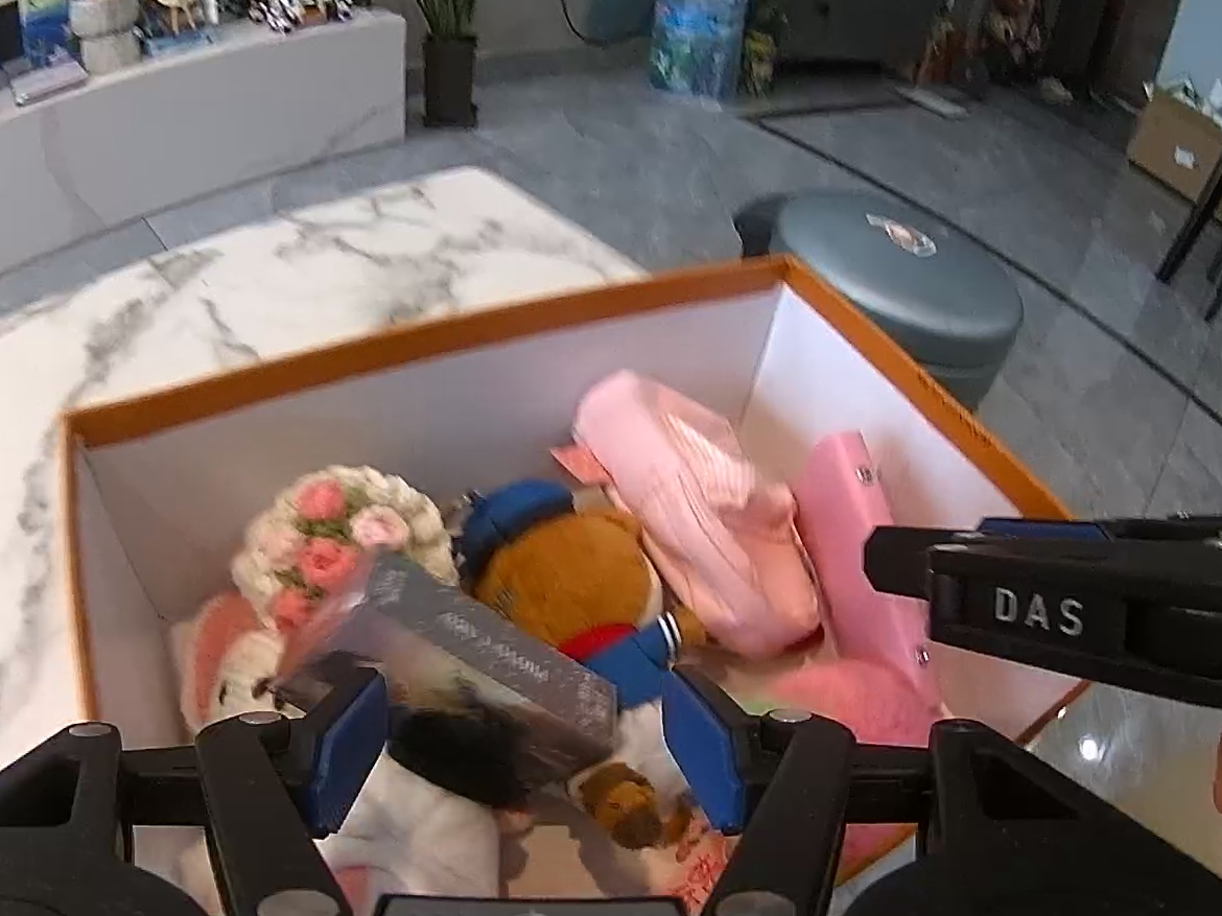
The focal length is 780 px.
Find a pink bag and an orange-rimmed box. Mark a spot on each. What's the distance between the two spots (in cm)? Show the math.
Pink bag: pixel (720, 533), depth ≈ 27.2 cm
Orange-rimmed box: pixel (464, 401), depth ≈ 29.4 cm
Offset across the image ≈ 10.4 cm
Depth offset = 29.4 − 27.2 = 2.2 cm
Distance = √(offset across the image² + depth offset²) = √(10.4² + 2.2²) = 10.6 cm
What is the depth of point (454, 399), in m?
0.29
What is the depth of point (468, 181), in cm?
61.3
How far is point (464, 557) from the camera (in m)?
0.29
